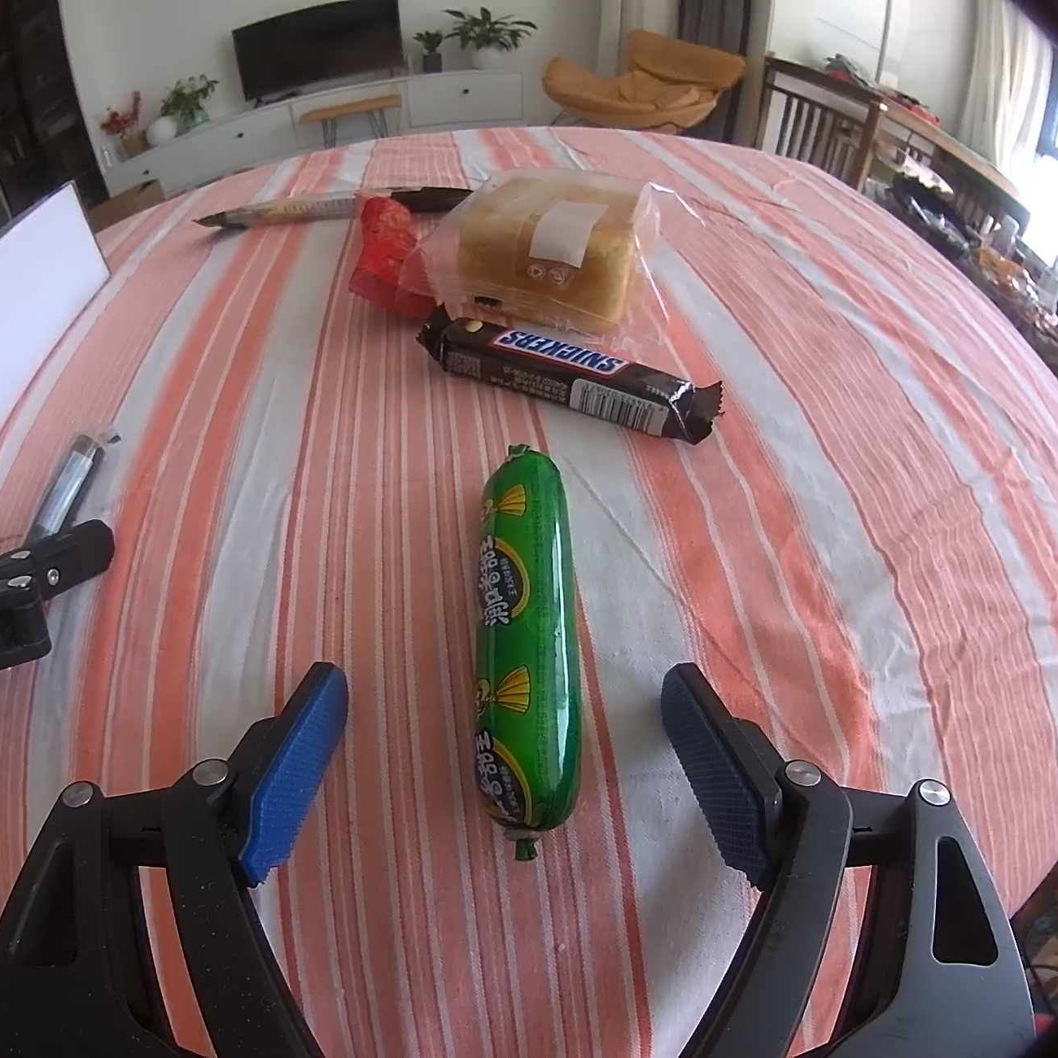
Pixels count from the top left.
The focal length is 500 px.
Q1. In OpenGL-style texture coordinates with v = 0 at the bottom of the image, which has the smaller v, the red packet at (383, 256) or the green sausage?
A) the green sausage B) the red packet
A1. A

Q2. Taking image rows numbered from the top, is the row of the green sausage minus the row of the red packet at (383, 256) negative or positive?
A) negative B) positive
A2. B

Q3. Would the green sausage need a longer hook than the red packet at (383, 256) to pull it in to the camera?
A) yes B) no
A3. B

